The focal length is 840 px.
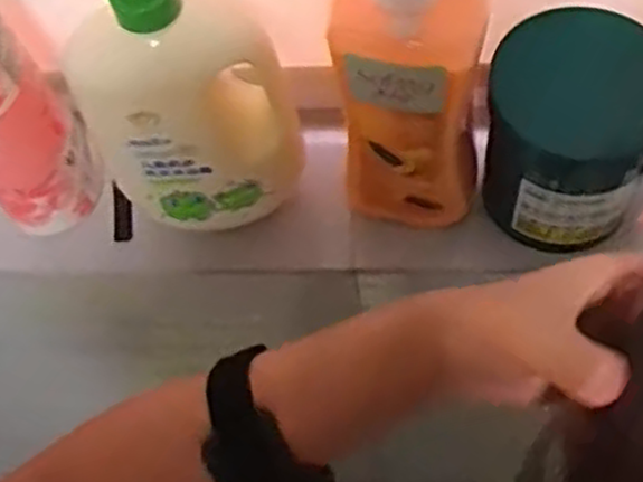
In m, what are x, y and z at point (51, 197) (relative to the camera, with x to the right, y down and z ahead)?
(-0.189, -0.032, 0.601)

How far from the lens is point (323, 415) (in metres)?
0.389

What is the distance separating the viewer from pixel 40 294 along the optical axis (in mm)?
1478

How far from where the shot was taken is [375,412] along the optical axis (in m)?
0.388

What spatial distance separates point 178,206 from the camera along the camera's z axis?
575mm

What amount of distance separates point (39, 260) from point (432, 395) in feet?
1.293

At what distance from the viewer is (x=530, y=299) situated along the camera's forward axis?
1.131ft

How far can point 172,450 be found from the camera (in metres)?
0.428

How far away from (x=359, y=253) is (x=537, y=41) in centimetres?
20.1

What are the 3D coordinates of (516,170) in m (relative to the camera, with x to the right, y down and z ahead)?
(0.126, -0.046, 0.540)

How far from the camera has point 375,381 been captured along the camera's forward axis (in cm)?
37.9

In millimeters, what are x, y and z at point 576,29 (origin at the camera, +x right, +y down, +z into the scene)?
(160, -132, 512)

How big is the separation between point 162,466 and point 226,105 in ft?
0.666

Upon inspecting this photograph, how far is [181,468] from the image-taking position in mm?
428

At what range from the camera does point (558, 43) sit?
0.513m
